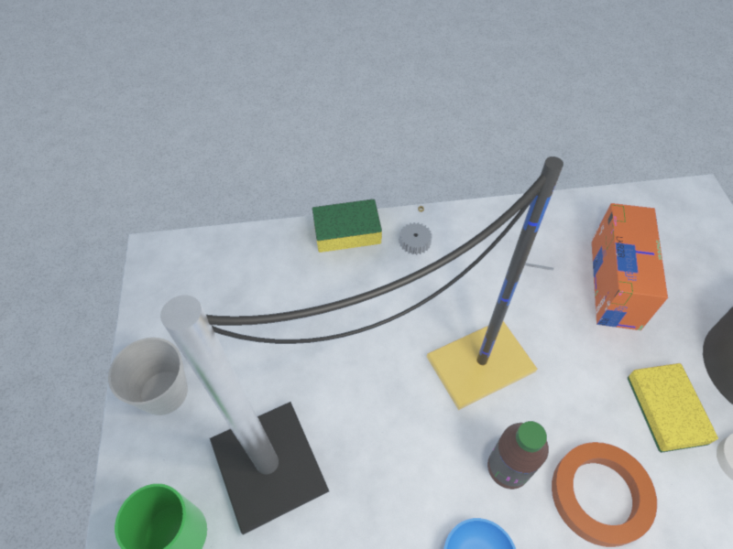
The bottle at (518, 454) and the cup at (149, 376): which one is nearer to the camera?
The bottle
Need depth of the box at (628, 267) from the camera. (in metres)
0.76 metres
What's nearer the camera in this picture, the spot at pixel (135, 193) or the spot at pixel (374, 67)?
The spot at pixel (135, 193)
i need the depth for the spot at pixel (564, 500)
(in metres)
0.66 metres
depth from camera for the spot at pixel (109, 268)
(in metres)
1.95 metres
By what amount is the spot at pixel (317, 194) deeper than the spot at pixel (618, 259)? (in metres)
1.36 metres
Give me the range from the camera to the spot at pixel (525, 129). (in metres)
2.31 metres
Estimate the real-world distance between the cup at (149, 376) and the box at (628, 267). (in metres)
0.66 metres
